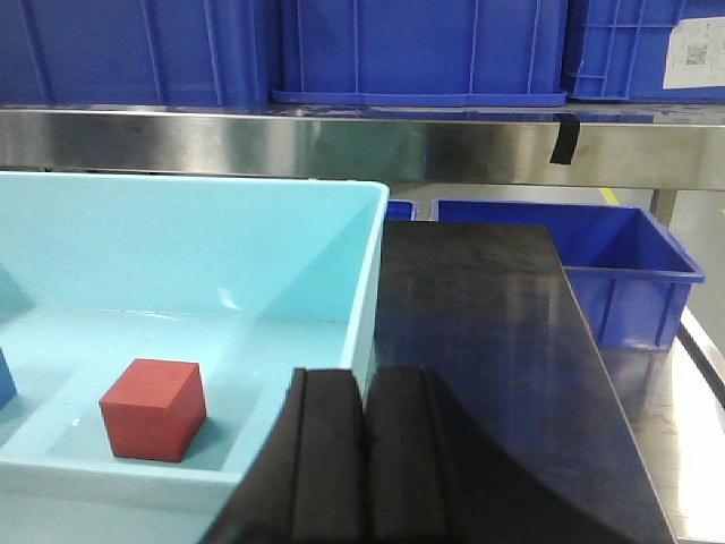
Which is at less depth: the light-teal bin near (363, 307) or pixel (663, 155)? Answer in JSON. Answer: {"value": "light-teal bin near (363, 307)"}
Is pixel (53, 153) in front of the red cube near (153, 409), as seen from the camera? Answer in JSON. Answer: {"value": false}
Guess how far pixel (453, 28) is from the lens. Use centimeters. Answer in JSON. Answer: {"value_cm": 64}
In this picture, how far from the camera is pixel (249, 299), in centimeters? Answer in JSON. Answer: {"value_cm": 38}
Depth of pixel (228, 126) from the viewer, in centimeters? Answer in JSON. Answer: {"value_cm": 53}
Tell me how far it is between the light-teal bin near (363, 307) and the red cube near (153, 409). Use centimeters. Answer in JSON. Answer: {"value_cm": 11}
